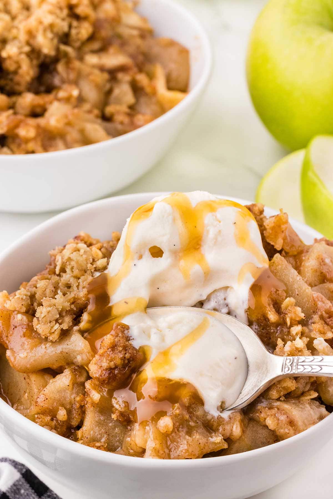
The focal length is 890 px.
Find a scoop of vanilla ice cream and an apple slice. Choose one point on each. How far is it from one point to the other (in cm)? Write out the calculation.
Scoop of vanilla ice cream: pixel (189, 254), depth ≈ 30.9 cm
Apple slice: pixel (283, 185), depth ≈ 44.2 cm
Offset in the image plane ≈ 6.0 cm
Depth offset = 44.2 - 30.9 = 13.3 cm
Straight-line distance = √(offset in the image plane² + depth offset²) = √(6.0² + 13.3²) = 14.6 cm
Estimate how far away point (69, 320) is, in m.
0.304
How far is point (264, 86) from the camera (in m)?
0.467
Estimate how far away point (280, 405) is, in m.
0.290
